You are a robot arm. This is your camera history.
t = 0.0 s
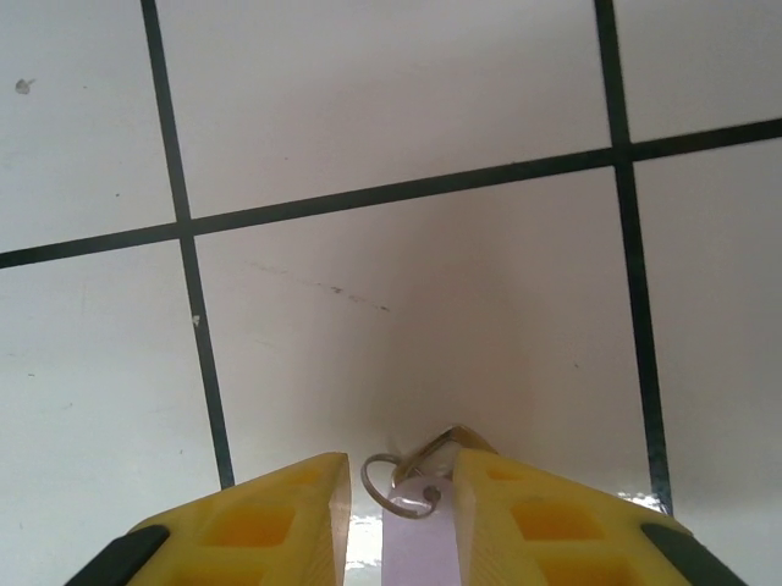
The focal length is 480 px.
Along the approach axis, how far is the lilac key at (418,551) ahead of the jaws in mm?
6 millimeters

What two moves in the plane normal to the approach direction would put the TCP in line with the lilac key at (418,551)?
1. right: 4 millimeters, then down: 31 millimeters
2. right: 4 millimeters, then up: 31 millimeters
1.

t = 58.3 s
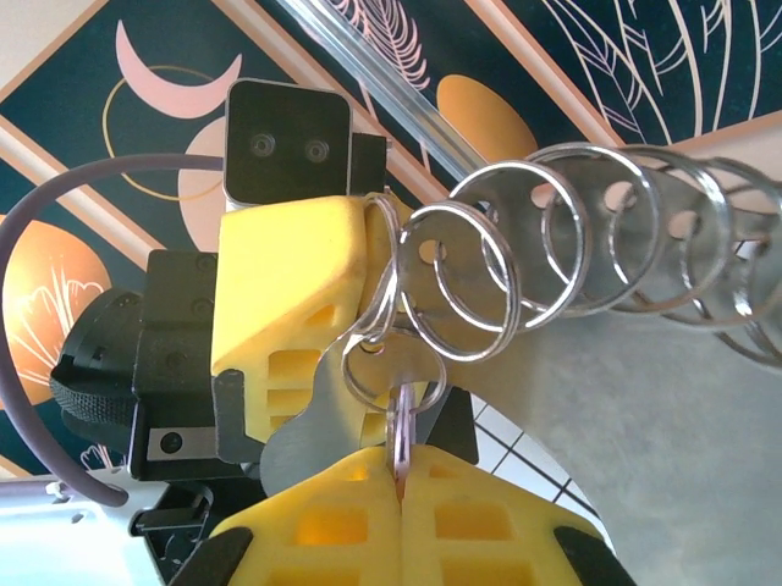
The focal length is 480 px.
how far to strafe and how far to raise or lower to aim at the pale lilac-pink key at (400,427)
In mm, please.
left: 0 millimeters, then up: 11 millimeters

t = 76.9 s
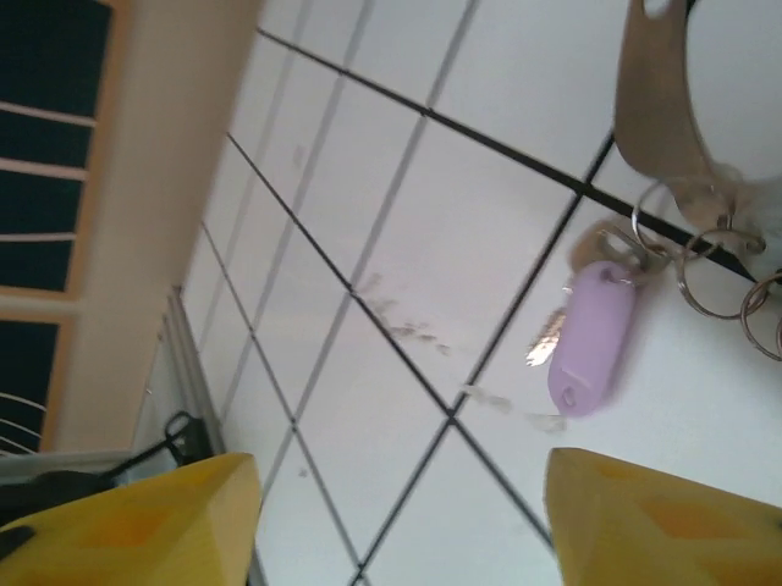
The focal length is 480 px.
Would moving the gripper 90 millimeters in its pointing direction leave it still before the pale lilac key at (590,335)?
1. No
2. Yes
1.

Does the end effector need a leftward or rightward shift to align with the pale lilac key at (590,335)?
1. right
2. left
1.

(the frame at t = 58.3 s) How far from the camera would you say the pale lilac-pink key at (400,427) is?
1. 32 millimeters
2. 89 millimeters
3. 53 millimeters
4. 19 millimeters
2.

